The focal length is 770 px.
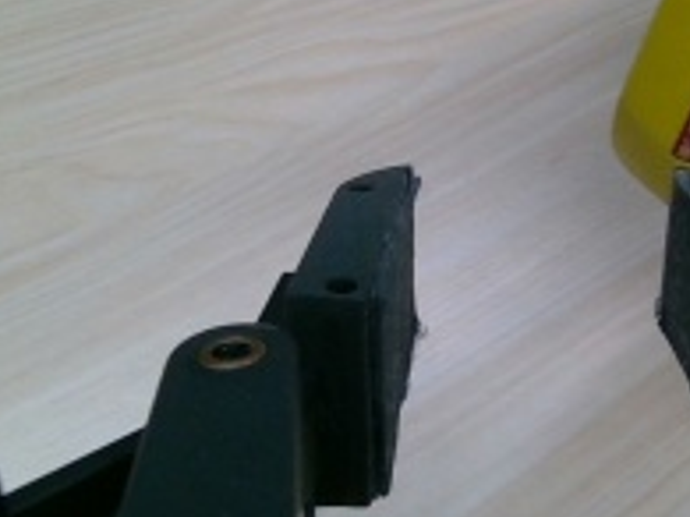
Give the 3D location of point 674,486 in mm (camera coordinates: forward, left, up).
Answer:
(180, -81, -57)

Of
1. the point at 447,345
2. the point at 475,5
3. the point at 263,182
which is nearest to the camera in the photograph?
the point at 447,345

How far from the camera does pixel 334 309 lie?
0.081 m

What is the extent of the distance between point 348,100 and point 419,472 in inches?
5.05

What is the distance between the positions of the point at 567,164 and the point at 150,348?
13.6 centimetres

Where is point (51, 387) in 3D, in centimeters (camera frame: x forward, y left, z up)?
(19.8, 6.8, -3.0)

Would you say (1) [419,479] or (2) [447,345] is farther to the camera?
(2) [447,345]

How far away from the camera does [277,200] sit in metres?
0.233

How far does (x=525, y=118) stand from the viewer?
25.5cm

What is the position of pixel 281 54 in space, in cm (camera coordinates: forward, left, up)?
(27.1, 2.1, 7.0)

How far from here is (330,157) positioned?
9.57 inches

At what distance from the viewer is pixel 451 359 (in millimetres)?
201

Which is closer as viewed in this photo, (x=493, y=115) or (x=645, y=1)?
(x=493, y=115)

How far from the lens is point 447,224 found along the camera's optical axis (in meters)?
0.228

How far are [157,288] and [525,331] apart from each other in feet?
0.322

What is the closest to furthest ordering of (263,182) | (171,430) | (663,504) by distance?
(171,430) → (663,504) → (263,182)

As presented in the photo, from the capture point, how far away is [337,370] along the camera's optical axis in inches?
3.24

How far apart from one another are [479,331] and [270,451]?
14.8 cm

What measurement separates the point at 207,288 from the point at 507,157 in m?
0.101

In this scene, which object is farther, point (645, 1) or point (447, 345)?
point (645, 1)

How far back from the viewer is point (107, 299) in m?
0.212

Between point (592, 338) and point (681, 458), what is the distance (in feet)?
0.128

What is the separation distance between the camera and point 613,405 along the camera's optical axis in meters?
0.192
